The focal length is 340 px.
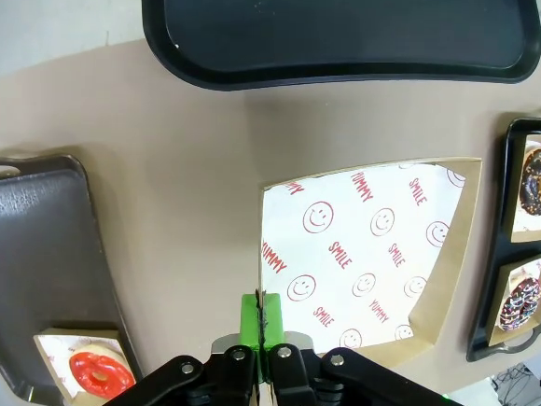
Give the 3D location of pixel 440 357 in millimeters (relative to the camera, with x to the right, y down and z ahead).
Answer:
(281, 252, 470)

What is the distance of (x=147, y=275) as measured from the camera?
0.372 meters

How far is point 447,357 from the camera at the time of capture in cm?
47.3

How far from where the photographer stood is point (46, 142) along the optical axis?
1.036 feet

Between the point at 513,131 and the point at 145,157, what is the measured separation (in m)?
0.442

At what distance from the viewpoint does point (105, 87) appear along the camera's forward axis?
1.017 feet

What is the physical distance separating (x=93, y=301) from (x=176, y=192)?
181mm

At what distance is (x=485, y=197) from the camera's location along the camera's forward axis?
1.293 ft

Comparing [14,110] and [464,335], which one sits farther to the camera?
[464,335]

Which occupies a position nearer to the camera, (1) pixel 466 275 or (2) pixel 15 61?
(2) pixel 15 61

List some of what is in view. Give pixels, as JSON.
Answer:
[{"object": "box", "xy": [368, 259]}]

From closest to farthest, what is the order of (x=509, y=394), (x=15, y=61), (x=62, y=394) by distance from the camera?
(x=15, y=61)
(x=62, y=394)
(x=509, y=394)

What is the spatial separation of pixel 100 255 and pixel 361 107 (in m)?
0.335

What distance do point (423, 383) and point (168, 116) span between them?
1.850 feet

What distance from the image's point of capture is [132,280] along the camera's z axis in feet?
1.222

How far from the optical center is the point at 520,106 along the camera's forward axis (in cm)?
36.5

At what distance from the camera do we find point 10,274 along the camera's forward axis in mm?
349

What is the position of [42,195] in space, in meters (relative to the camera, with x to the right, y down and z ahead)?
(-0.262, -0.010, 0.328)
